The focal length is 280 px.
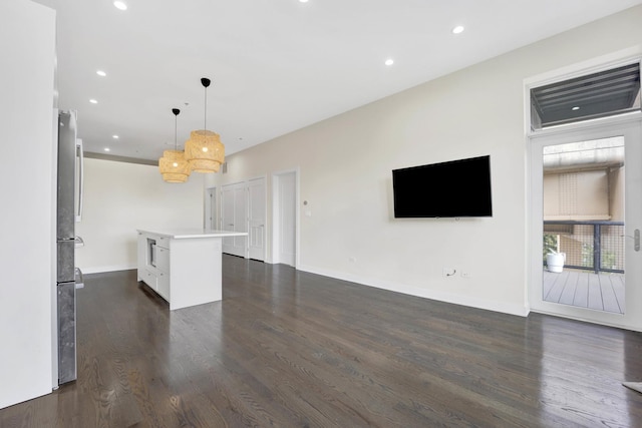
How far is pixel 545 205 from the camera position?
3.26 m

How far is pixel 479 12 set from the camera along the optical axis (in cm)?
262

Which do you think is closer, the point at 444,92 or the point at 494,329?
the point at 494,329

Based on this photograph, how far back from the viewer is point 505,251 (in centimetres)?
330

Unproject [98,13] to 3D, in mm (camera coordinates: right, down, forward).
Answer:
(-2067, -1866, 2582)

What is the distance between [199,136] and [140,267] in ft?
9.03

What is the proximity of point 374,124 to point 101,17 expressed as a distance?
3.59m

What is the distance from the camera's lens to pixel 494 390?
1.85m

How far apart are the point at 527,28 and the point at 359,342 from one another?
3.57 meters

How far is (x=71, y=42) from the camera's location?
9.83 ft

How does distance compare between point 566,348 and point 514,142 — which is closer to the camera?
point 566,348

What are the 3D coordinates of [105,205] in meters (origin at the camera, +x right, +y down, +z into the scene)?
(-4.52, -0.17, 5.82)

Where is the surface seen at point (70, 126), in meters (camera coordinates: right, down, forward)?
(-1.84, -0.64, 2.04)

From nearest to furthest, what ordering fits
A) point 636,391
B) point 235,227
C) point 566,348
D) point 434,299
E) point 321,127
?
point 636,391 → point 566,348 → point 434,299 → point 321,127 → point 235,227

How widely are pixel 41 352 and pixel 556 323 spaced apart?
4.47 metres

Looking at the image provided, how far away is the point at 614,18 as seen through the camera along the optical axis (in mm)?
2678

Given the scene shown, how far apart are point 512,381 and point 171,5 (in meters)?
4.10

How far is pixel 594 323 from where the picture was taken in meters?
2.95

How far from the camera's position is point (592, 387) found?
188 centimetres

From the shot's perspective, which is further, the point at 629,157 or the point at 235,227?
the point at 235,227

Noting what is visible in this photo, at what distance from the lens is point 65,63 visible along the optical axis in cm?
343

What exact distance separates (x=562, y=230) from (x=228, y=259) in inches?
275

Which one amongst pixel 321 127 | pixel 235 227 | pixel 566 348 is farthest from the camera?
pixel 235 227
